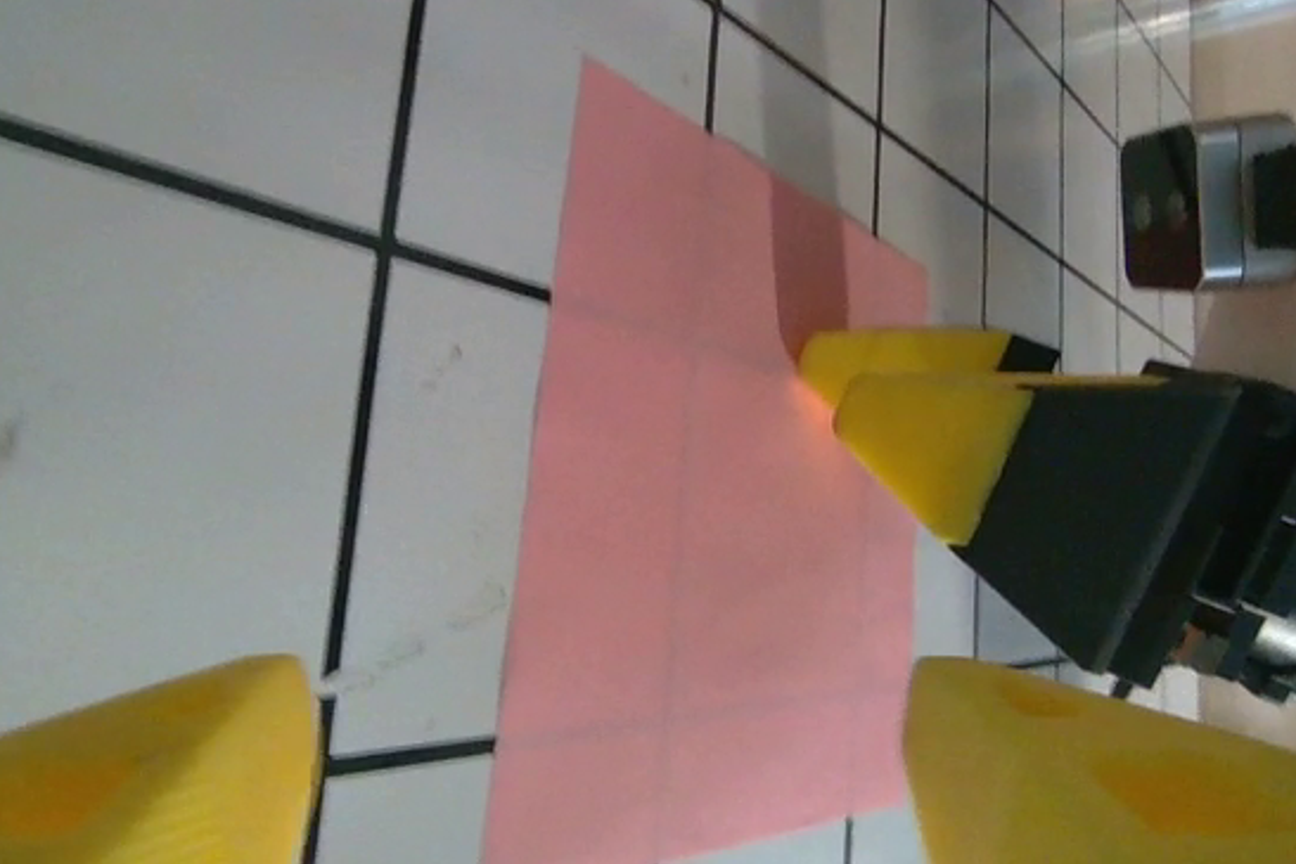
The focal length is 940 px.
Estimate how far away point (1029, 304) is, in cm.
44.7
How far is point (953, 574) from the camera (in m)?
0.37
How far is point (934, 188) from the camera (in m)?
0.38
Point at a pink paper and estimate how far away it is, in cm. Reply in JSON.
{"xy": [707, 654], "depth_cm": 25.6}
